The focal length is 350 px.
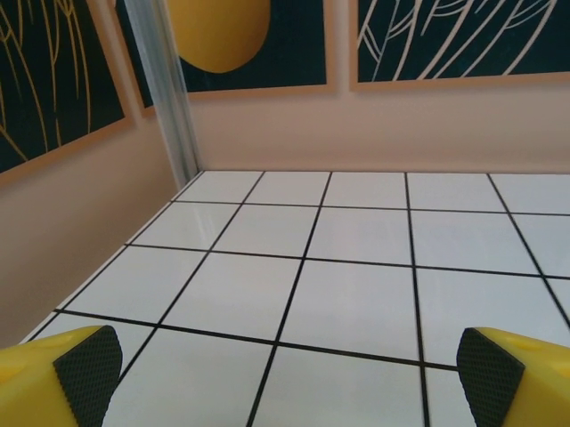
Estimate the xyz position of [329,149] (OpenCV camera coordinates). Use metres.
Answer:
(0.068, -0.099, 0.522)

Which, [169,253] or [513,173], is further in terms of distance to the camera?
[513,173]

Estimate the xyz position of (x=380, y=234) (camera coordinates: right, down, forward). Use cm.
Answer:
(9.9, 1.9, 35.7)

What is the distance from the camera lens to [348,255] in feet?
1.09

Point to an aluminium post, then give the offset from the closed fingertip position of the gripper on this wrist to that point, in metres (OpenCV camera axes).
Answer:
(165,89), offset (-0.174, -0.219, 0.418)

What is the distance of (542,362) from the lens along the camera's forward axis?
0.07 m

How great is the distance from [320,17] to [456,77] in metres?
0.19

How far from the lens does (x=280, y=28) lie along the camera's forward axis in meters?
0.46

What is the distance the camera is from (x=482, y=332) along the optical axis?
8.3 centimetres

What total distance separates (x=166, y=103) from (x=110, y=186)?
0.16 metres

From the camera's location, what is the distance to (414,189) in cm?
42.9

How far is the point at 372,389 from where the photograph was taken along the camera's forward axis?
0.22 meters

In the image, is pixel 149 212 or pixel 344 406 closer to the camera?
pixel 344 406

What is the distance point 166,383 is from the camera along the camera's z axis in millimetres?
234

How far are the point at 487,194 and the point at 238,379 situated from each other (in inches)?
13.44

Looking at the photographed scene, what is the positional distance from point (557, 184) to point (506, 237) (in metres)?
0.14

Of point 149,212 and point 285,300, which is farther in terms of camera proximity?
point 149,212

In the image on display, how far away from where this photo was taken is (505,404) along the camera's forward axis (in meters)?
0.07
